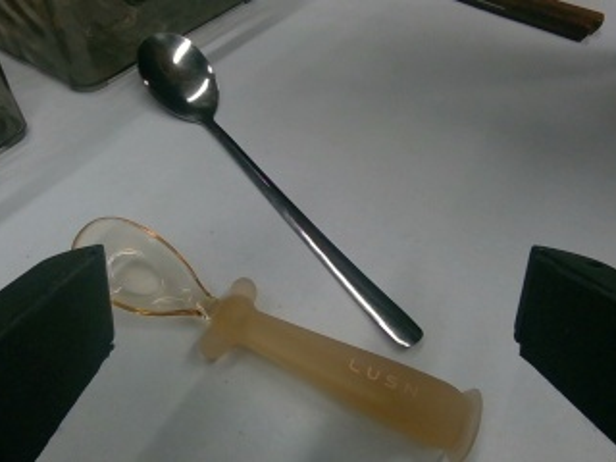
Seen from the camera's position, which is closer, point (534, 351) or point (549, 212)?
point (534, 351)

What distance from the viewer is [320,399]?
126 mm

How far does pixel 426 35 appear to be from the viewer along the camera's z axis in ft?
0.934

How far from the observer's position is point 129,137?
18.1cm

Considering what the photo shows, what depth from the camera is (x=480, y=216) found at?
7.29 inches

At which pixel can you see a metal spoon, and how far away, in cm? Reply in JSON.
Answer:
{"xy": [282, 203], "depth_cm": 17.1}

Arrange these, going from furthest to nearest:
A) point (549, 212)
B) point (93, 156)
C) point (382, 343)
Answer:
point (549, 212) → point (93, 156) → point (382, 343)

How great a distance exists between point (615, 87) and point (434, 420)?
0.265 metres

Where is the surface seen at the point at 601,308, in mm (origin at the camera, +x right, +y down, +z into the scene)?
(44, 12, 67)

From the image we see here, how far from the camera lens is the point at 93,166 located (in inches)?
6.61

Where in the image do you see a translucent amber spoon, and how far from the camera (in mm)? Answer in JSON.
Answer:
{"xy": [301, 347], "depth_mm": 121}

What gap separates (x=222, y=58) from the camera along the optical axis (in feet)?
0.759

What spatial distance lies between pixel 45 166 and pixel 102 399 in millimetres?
103

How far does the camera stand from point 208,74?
0.200m

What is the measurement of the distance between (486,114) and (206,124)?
15.1 centimetres

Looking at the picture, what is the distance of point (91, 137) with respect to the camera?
0.584 ft

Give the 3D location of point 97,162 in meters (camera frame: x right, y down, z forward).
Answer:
(-0.089, -0.029, 0.169)

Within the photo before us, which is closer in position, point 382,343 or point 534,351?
point 534,351
